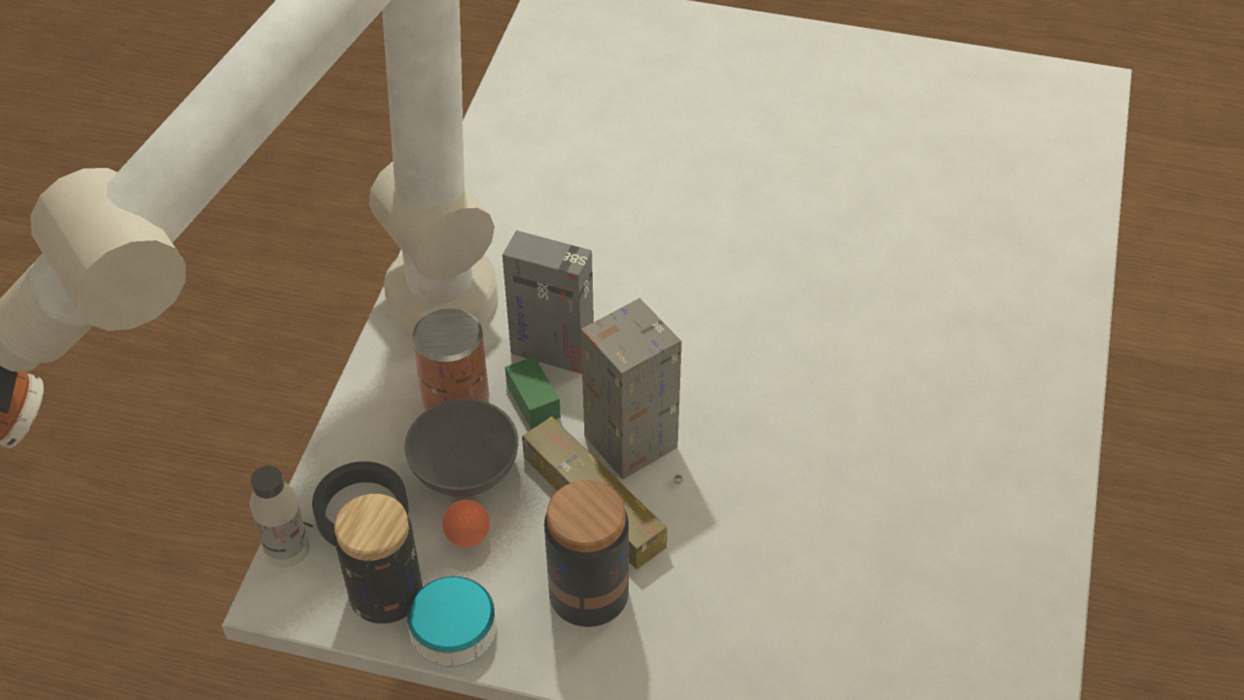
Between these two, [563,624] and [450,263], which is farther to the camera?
[450,263]

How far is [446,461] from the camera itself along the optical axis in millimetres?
1717

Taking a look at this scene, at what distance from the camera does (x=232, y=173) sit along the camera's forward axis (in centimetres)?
142.4

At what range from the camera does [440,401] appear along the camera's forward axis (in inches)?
67.92

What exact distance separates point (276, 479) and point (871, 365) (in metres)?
0.670

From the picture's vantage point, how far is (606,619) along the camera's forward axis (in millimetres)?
1582

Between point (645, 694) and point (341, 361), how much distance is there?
54.71 inches

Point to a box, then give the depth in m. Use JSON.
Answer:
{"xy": [580, 464], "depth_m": 1.671}

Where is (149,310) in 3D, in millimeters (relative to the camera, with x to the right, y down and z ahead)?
(-411, -34, 1402)

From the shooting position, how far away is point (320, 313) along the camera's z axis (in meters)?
2.869

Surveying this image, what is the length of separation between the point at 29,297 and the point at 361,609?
430 mm

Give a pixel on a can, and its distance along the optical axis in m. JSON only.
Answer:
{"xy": [450, 357], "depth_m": 1.673}

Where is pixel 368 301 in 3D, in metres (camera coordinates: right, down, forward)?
(-0.453, -0.086, 2.887)

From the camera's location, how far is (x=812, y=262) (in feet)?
6.257

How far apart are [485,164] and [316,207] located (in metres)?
1.102

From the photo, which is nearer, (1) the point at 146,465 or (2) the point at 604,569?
(2) the point at 604,569

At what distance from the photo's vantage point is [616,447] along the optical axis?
1.675m

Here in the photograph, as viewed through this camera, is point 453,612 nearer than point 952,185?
Yes

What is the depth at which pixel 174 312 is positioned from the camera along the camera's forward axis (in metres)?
2.872
